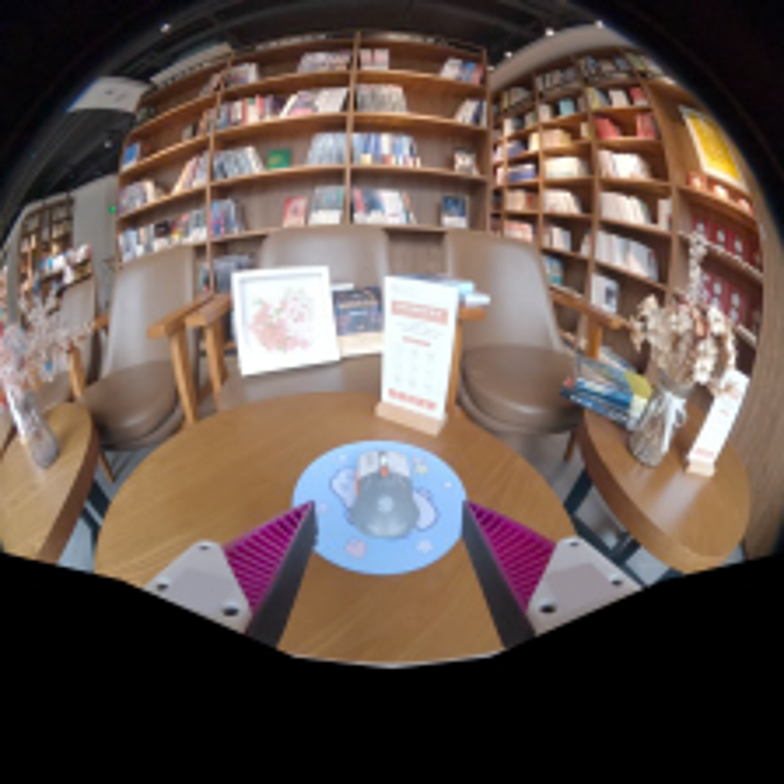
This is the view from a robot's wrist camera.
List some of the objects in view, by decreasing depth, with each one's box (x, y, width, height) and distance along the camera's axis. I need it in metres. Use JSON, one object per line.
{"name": "book", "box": [592, 273, 28, 42], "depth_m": 1.848}
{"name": "book", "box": [441, 196, 28, 32], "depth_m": 1.702}
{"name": "book", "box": [284, 196, 24, 32], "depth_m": 1.656}
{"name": "book", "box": [308, 186, 35, 38], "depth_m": 1.504}
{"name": "book", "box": [266, 147, 24, 21], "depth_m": 1.425}
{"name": "brown leather chair", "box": [444, 231, 137, 213], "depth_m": 0.933}
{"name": "brown leather chair", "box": [214, 224, 174, 186], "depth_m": 0.933}
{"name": "book", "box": [332, 287, 53, 70], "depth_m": 0.904}
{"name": "white framed picture", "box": [231, 266, 109, 108], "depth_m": 0.792}
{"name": "book", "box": [560, 388, 77, 42], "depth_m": 0.517}
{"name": "book", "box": [564, 354, 87, 62], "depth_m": 0.498}
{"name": "white sign with wooden base", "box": [374, 276, 84, 158], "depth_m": 0.414}
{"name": "round blue mouse pad", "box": [294, 441, 172, 133], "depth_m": 0.353}

